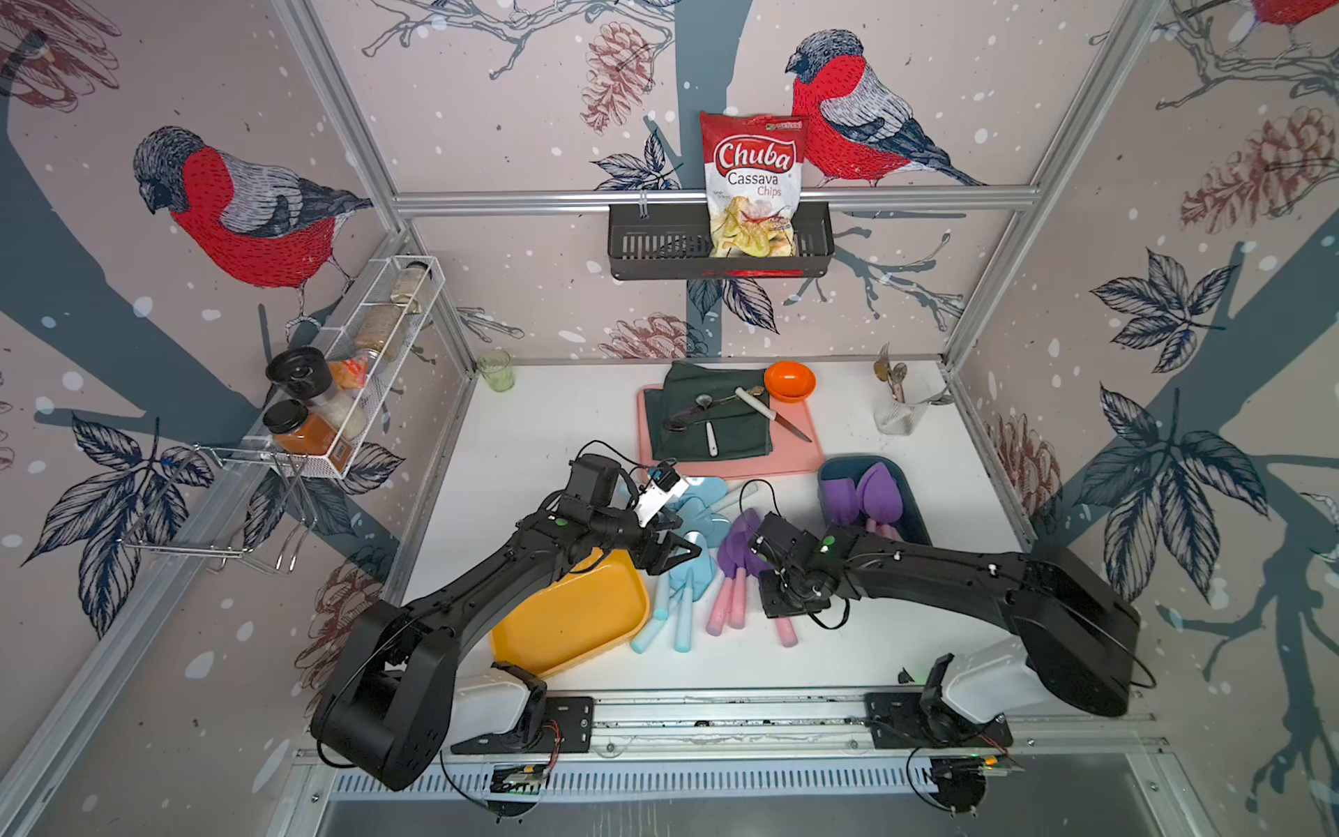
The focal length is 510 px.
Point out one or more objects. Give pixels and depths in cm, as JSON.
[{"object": "orange bowl", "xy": [784, 381], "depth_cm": 113.1}, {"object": "white wire spice rack", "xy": [345, 382], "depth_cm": 69.6}, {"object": "small green glass", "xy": [495, 365], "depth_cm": 118.6}, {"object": "dark metal spoon", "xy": [678, 422], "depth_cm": 110.2}, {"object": "white handled small spoon", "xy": [711, 439], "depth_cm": 107.3}, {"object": "white handled knife", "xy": [743, 395], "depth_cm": 113.9}]
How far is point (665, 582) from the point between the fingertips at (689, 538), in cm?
10.9
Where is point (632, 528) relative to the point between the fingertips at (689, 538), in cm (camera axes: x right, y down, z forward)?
-8.3, -3.5, -7.7
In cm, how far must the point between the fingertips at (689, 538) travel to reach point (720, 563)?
13.3
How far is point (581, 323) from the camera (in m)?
1.21
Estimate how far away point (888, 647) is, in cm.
83.1
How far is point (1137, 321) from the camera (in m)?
0.76
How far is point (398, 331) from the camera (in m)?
0.80
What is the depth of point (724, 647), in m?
0.82
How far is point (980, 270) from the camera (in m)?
1.11
